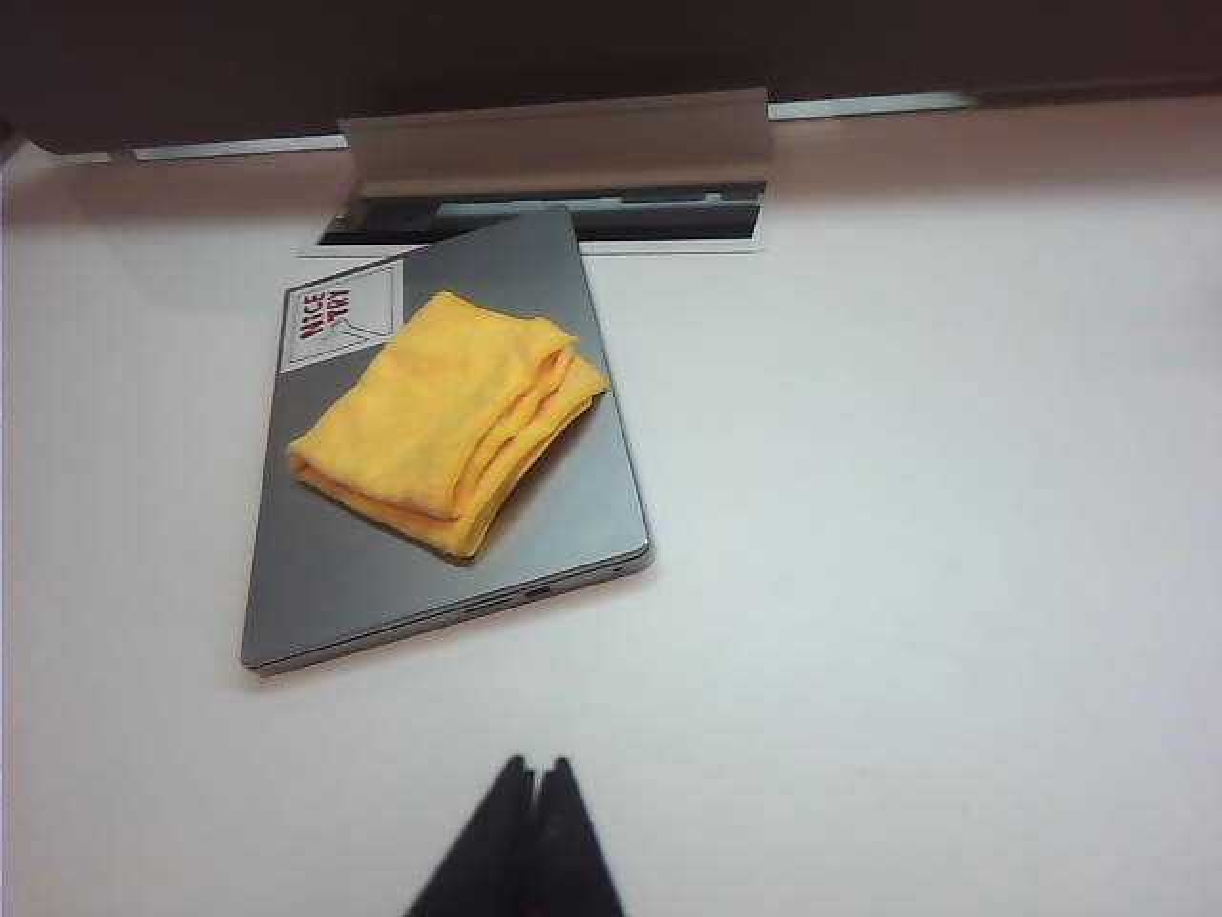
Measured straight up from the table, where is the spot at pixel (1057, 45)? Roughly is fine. 2 inches
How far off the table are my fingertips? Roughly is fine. 12 inches
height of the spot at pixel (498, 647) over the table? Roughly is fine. 0 inches
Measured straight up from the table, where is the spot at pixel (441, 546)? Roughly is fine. 1 inch
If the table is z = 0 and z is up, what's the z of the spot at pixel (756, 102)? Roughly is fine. 2 inches
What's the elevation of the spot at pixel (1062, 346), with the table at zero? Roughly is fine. 0 inches
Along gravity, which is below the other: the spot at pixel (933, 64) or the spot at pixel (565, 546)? the spot at pixel (565, 546)
